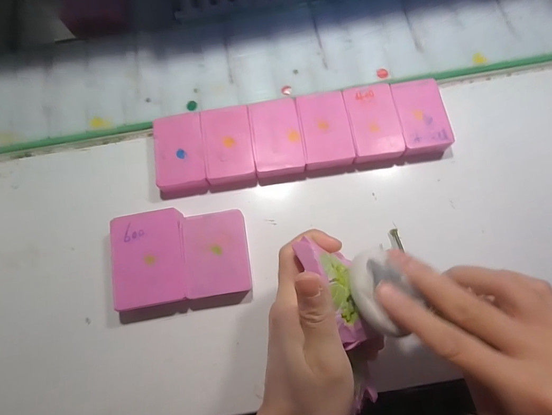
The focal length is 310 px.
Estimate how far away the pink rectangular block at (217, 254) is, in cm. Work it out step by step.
Edges: (210, 213), (220, 295)
Actual size ~ 7.0 cm
Size in pixels = sqrt((220 - 210)**2 + (295 - 213)**2) = 83 px
Depth = focal length * actual size / size in pixels = 310 * 7.0 / 83 = 26.1 cm
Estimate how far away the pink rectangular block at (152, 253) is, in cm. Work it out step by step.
Edges: (147, 212), (147, 307)
Actual size ~ 8.1 cm
Size in pixels = 307 - 212 = 95 px
Depth = focal length * actual size / size in pixels = 310 * 8.1 / 95 = 26.4 cm
